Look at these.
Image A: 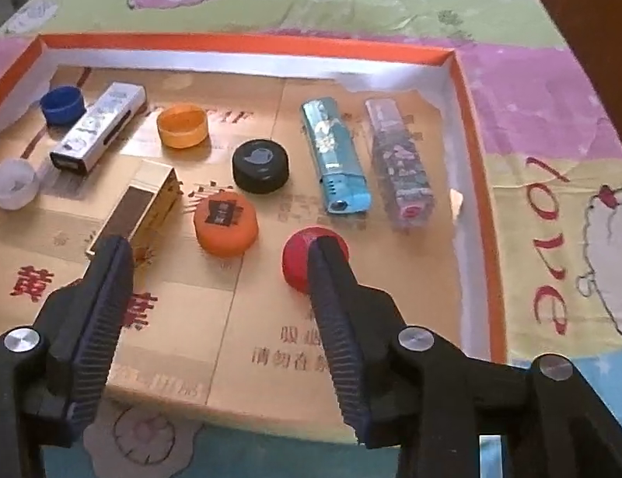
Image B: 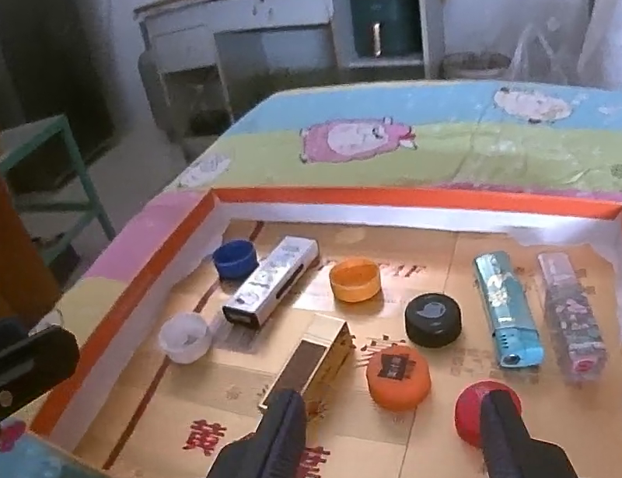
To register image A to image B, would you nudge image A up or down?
Down

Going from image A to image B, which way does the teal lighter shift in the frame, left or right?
Right

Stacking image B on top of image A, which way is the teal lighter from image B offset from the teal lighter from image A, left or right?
Right

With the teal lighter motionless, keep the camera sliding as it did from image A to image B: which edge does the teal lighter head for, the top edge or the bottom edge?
The bottom edge

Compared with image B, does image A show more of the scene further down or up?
Down

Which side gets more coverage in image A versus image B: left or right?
Right

